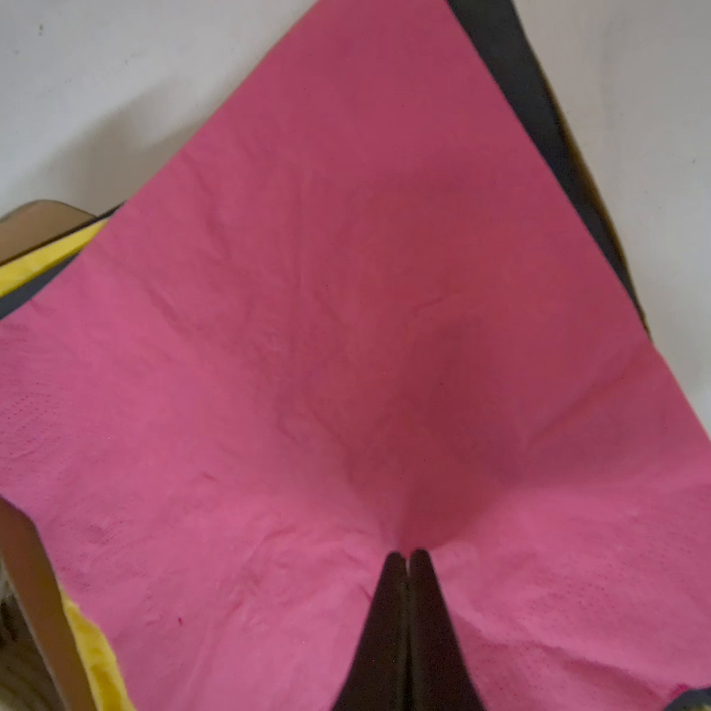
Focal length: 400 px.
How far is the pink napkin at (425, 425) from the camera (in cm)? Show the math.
Physical size ≈ 19.3 cm
Opposite edges: (101, 629), (630, 298)
Apparent size = √((630 − 101)² + (629 − 298)²) = 624 px
Distance = focal length × physical size ÷ apparent size = 400 × 19.3 ÷ 624 = 12.4 cm
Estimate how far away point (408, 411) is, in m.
0.119
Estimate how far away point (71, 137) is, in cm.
18.0
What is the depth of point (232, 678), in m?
0.128
